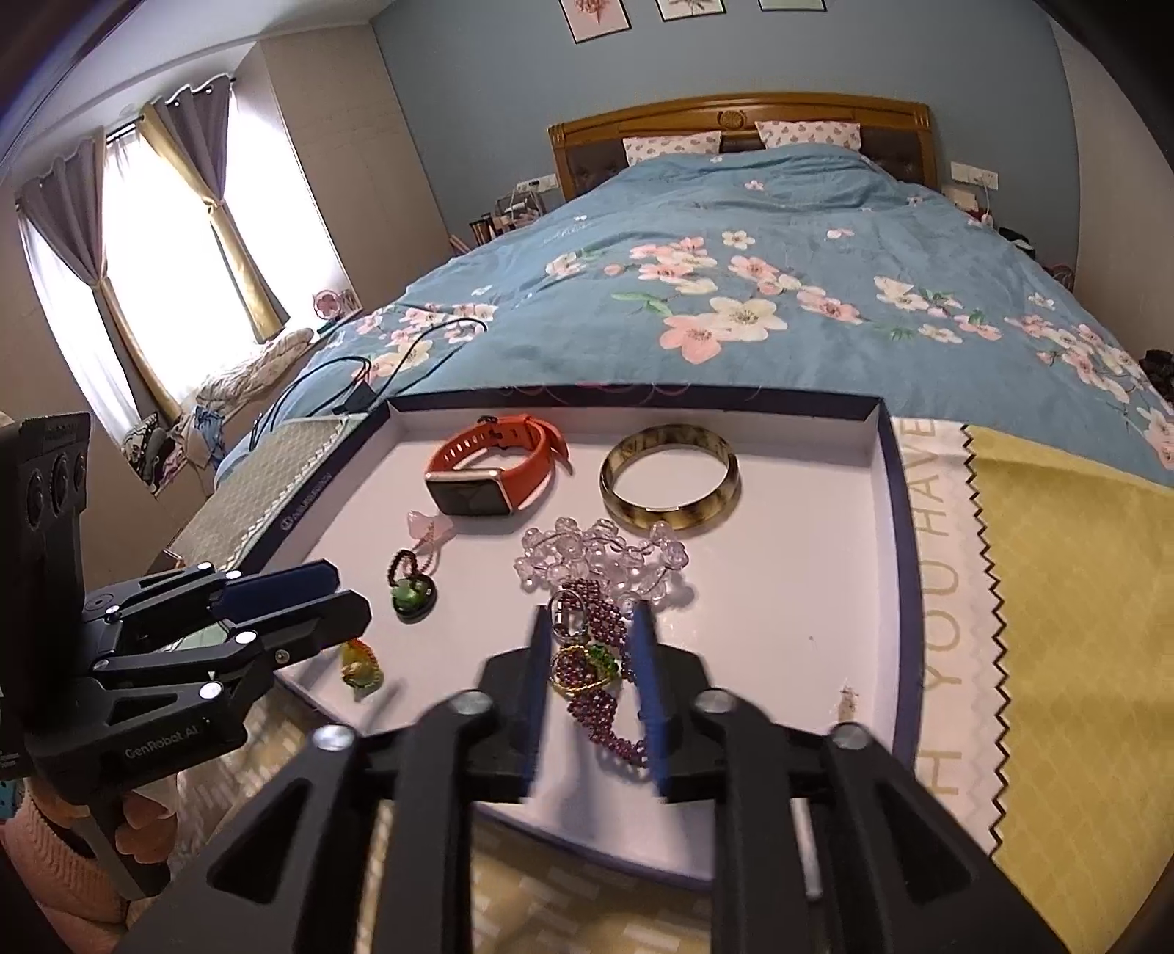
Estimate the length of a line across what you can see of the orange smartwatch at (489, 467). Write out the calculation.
Actual span ≈ 6.7 cm
Edge pixels: (444, 513), (538, 419)
Apparent span = √((538 - 444)² + (513 - 419)²) = 133 px
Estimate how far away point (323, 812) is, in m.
0.048
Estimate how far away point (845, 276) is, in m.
0.553
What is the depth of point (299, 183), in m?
1.498
